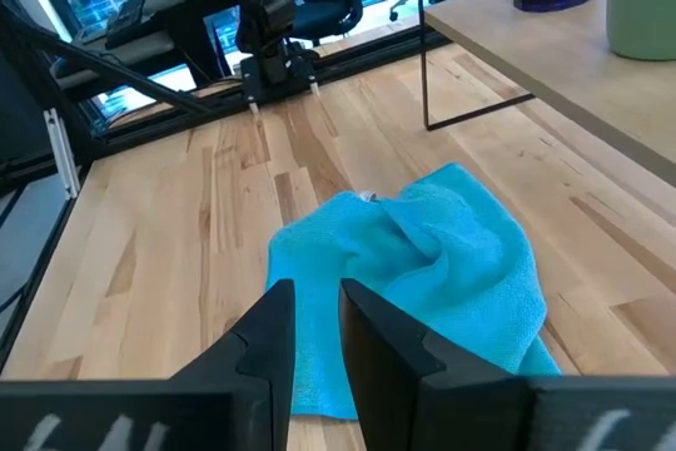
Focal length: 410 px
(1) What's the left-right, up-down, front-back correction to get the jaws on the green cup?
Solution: Right: 8.2 inches, up: 2.9 inches and forward: 6.5 inches.
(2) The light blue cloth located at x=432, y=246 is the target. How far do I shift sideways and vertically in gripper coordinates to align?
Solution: Right: 4.2 inches and down: 2.8 inches.
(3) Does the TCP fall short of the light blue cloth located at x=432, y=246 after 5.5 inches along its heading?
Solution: Yes.
